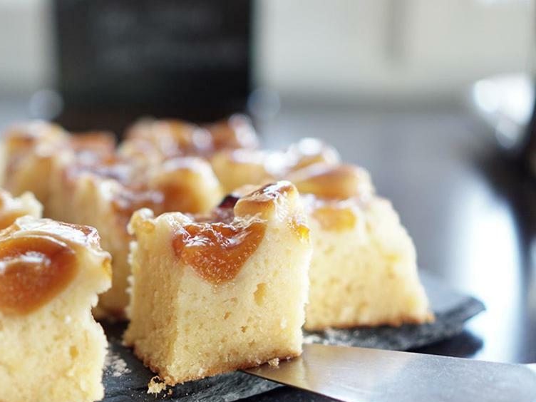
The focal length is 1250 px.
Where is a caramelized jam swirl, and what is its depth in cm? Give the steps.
Pixel: (217, 248)
Endpoints: (174, 254), (261, 241)
Apparent span = sqrt((261 - 174)**2 + (254 - 241)**2) = 88 px
Real span ~ 2.1 cm
Distance = focal length * real span / apparent span = 1250 * 2.1 / 88 = 29.8 cm
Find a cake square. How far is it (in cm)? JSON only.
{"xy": [11, 328], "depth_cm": 27.3}
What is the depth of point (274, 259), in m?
0.298
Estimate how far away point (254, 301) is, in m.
0.298
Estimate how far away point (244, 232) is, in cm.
29.9
